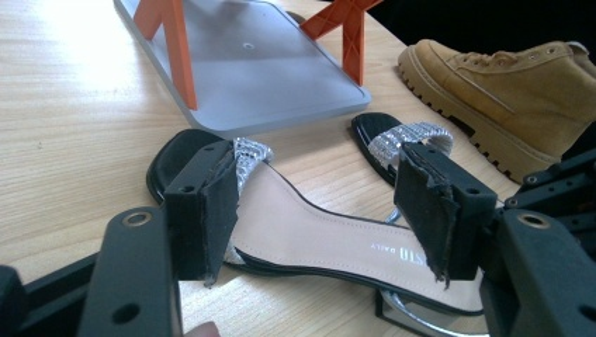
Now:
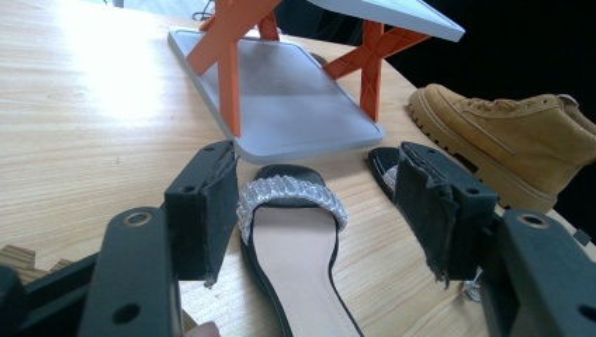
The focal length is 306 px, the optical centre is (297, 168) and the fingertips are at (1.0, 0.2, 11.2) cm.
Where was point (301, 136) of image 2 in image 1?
[273, 106]
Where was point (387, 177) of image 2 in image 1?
[372, 147]
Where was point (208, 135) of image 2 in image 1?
[160, 110]
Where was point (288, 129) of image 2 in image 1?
[258, 99]
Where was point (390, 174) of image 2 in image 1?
[375, 144]
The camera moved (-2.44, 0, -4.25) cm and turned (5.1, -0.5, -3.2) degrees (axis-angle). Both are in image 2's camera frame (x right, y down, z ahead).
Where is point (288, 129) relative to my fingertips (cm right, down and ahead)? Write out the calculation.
Match in image 1: (258, 99)
Lens distortion: small
With the camera's turn undone = (258, 99) rotated by (-5.1, 0.5, 3.2) degrees = (264, 125)
Disparity in x = 264 - 288 = -24 px
Pixels from centre = 264 - 297 = -33 px
Depth = (focal length * move right - pixels from centre * move ahead) / disparity = (306 * (-2.44) - (-33) * (-4.25)) / (-24) = (-746.64 - 140.25) / (-24) = -886.89 / (-24) = 37.0 cm
Right of the camera = (x - centre x) * depth / focal length = (288 - 297) * 37.0 / 306 = -1.1 cm
Down from the camera = (y - centre y) * depth / focal length = (129 - 168) * 37.0 / 306 = -4.7 cm
Offset = (right, down, depth) - fingertips = (-1.1, -4.7, 37.0) - (1.0, 0.2, 11.2) = (-2.1, -4.9, 25.8) cm
Is that point where the fingertips would close? no
